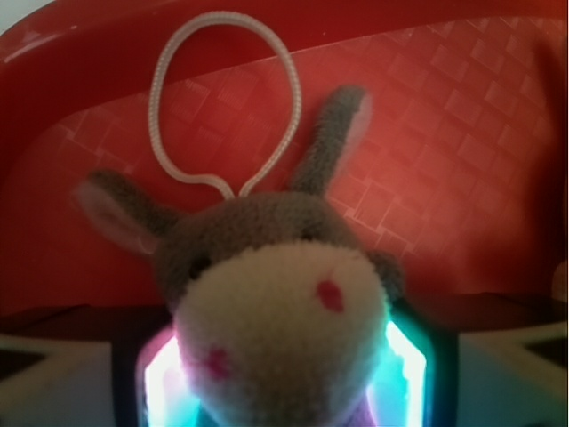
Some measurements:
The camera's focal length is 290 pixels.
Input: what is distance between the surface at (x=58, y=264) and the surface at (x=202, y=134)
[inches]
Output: 1.7 inches
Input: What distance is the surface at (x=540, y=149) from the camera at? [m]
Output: 0.064 meters
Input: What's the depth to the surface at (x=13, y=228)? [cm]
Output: 6.3 centimeters
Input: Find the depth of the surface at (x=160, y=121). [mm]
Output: 62 millimeters
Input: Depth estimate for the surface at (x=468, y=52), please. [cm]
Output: 6.3 centimeters
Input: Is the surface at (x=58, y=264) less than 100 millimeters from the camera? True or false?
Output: true
